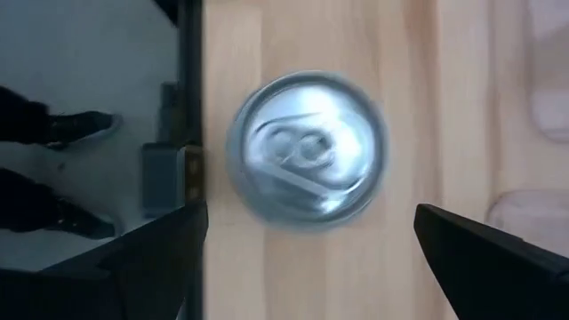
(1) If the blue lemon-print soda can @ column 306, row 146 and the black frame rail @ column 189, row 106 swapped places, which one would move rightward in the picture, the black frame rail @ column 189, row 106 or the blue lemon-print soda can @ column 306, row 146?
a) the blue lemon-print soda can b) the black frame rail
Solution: b) the black frame rail
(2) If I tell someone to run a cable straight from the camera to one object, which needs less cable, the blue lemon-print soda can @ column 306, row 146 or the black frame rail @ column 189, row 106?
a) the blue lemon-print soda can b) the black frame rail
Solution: a) the blue lemon-print soda can
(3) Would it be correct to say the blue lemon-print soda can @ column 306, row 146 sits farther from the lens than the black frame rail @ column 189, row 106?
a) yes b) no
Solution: b) no
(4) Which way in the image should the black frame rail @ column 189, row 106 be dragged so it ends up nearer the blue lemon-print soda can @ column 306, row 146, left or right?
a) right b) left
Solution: a) right
